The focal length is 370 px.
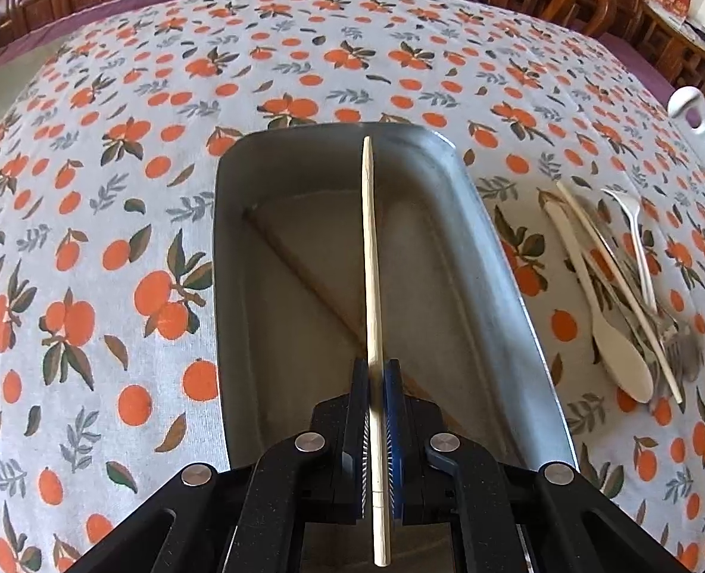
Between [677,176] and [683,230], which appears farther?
[677,176]

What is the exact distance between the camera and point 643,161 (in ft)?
1.00

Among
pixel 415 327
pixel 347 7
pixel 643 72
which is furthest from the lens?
pixel 643 72

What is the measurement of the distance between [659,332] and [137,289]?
337 mm

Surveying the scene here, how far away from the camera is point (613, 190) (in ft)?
0.83

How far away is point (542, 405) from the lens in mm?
132

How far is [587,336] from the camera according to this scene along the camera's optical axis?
19.8 centimetres

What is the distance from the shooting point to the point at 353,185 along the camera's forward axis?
0.22 meters

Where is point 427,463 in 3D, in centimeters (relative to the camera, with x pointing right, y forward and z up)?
(1.7, 7.6, -4.1)

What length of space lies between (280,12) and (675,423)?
58.5cm

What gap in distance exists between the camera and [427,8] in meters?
0.41

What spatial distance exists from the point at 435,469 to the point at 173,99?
1.089 ft

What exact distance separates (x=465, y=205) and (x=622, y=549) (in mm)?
166

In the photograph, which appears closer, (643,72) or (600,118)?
(600,118)

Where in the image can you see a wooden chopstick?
[370,256]

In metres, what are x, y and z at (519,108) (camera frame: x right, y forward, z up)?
(0.162, 0.304, 0.176)

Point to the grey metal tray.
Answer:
(488,256)

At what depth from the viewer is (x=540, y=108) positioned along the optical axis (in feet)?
1.02

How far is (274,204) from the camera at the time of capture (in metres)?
0.22
